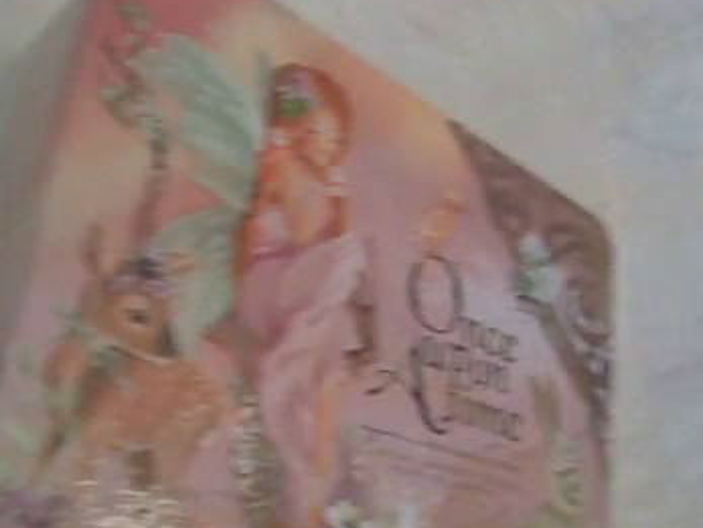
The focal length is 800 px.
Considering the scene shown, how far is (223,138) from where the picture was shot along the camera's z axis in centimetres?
22.2

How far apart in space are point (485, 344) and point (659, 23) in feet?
1.570

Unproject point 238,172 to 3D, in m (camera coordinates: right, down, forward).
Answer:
(-0.032, -0.025, 0.222)

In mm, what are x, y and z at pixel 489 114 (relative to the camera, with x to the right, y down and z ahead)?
(79, -86, 466)

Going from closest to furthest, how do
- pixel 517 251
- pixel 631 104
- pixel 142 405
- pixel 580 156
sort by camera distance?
pixel 142 405 → pixel 517 251 → pixel 580 156 → pixel 631 104

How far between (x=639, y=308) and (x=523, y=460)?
28.9cm

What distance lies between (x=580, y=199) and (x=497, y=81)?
0.096m

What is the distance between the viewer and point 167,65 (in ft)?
0.704

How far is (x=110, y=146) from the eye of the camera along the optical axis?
197 millimetres

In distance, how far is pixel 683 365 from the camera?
56.2cm

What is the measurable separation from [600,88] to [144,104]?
0.431 meters

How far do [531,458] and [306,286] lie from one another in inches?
4.50

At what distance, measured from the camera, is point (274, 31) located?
9.65 inches

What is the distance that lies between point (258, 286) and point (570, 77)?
384 mm

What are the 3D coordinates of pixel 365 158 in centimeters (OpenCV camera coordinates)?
(0.4, -3.4, 26.0)

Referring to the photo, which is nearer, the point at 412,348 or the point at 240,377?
the point at 240,377

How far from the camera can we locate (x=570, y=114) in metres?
0.528

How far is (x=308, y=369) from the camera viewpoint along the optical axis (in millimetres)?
226

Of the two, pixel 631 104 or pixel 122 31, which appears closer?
pixel 122 31

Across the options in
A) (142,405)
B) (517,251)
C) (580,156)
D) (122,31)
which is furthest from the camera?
(580,156)

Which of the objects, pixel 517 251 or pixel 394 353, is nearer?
pixel 394 353

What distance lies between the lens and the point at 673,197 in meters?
0.607

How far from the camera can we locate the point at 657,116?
2.023 ft
